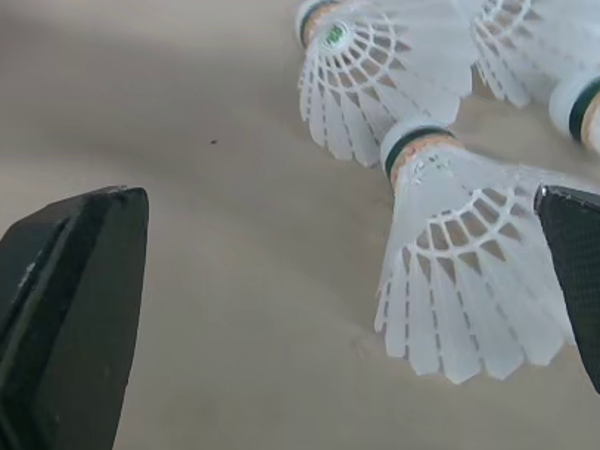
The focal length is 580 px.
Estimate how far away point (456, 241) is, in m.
0.158
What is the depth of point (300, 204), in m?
0.189
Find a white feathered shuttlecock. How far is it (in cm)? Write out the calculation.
Pixel: (471, 303)
Edges: (466, 377), (484, 158)
Apparent span = √((484 − 466)² + (377 − 158)²) = 220 px
Physical span ≈ 6.0 cm
Depth = focal length × physical span ÷ apparent span = 580 × 6.0 ÷ 220 = 15.8 cm
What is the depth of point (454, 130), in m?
0.206
